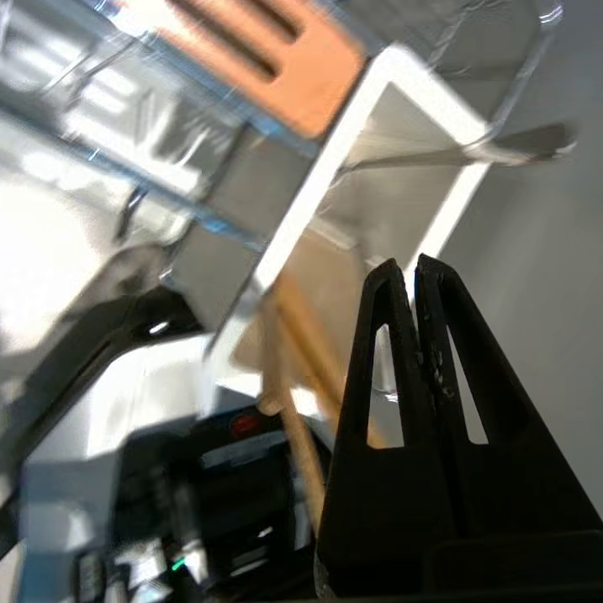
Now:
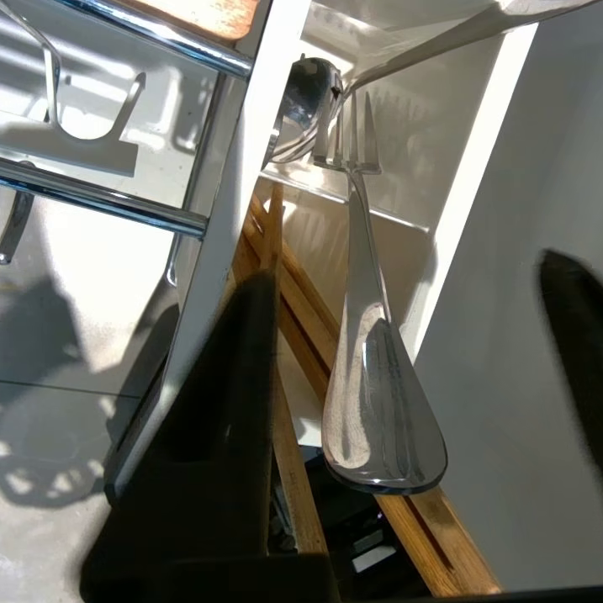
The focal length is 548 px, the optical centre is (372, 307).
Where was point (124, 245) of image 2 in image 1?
[67, 237]
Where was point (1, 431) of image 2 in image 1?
out of view
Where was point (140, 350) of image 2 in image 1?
[58, 341]
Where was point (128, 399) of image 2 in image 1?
[34, 388]
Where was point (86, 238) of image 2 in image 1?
[29, 224]
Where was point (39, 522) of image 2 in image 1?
out of view
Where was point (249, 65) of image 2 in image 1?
[313, 157]
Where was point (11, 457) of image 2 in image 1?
out of view
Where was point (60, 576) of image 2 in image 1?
out of view
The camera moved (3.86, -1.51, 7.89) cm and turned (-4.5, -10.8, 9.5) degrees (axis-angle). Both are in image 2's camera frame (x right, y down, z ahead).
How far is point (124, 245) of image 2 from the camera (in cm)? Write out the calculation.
Same point in image 1: (67, 237)
Lens distortion: small
Corrected for the turn = (67, 237) rotated by (4.5, 10.8, -9.5) degrees = (178, 240)
Parallax in x = 178 - 124 = 54 px
Pixels from centre = 178 - 372 = -194 px
Depth = (focal length * move right - pixels from centre * move ahead) / parallax = (548 * 3.86 - (-194) * 7.89) / 54 = (2115.28 - (-1530.66)) / 54 = 3645.94 / 54 = 67.5 cm
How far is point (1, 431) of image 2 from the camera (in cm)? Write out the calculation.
Same point in image 1: out of view, so can't triangulate
Depth ~ 69.4 cm
